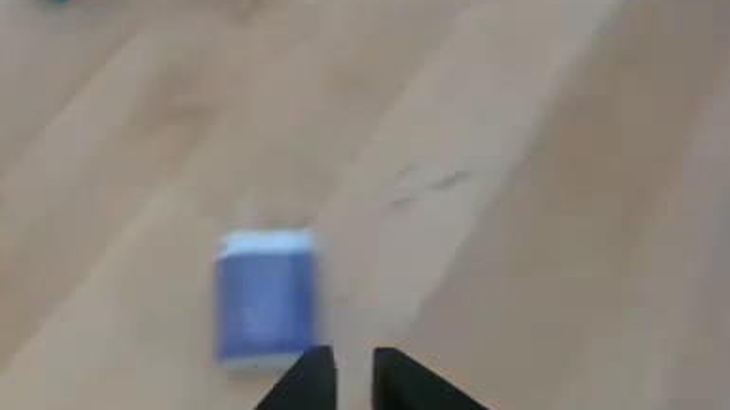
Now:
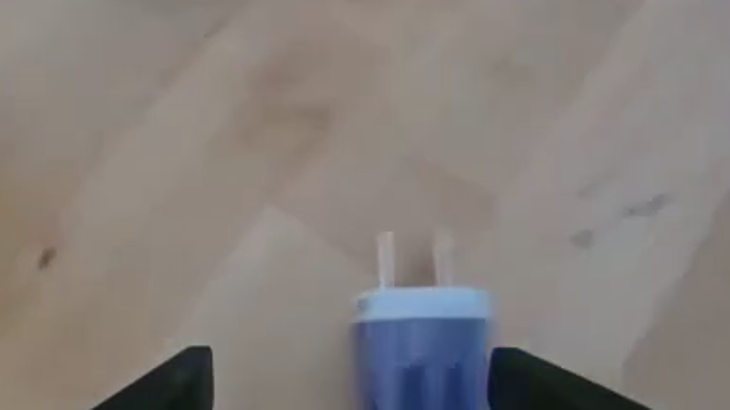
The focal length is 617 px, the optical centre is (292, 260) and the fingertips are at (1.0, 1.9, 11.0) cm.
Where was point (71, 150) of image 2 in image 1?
out of view
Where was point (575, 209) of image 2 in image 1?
[393, 184]
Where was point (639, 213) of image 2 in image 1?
[440, 187]
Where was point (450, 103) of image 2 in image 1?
[302, 104]
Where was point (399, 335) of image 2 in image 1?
[252, 266]
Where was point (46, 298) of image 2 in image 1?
out of view
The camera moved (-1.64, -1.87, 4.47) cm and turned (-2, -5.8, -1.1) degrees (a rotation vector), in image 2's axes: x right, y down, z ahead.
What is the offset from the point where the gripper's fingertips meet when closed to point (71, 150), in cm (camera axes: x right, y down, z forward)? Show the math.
In image 1: out of view, so can't triangulate
Estimated depth ≈ 16.7 cm
Right of the camera = (x − centre x) × depth / focal length = (71 − 292) × 16.7 / 617 = -6.0 cm
Down from the camera = (y − centre y) × depth / focal length = (150 − 260) × 16.7 / 617 = -3.0 cm
From the fingertips = (right, down, depth) − fingertips = (-6.0, -3.0, 16.7) − (1.0, 1.9, 11.0) = (-7.0, -4.9, 5.7) cm
Would the fingertips close on that exact spot? no
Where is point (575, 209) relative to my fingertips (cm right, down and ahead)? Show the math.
In image 1: (393, 184)
Lens distortion: small
Corrected for the turn = (393, 184) rotated by (2, 5.8, 1.1) degrees = (461, 163)
Parallax in x = 461 − 575 = -114 px
Pixels from centre = 461 − 292 = 169 px
Depth = (focal length × move right − pixels from centre × move ahead) / parallax = (617 × (-1.64) − 169 × 4.47) / (-114) = (-1011.88 − 755.43) / (-114) = -1767.31 / (-114) = 15.5 cm
Right of the camera = (x − centre x) × depth / focal length = (575 − 292) × 15.5 / 617 = 7.1 cm
Down from the camera = (y − centre y) × depth / focal length = (209 − 260) × 15.5 / 617 = -1.3 cm
From the fingertips = (right, down, depth) − fingertips = (7.1, -1.3, 15.5) − (1.0, 1.9, 11.0) = (6.1, -3.2, 4.5) cm
Would the fingertips close on that exact spot? no
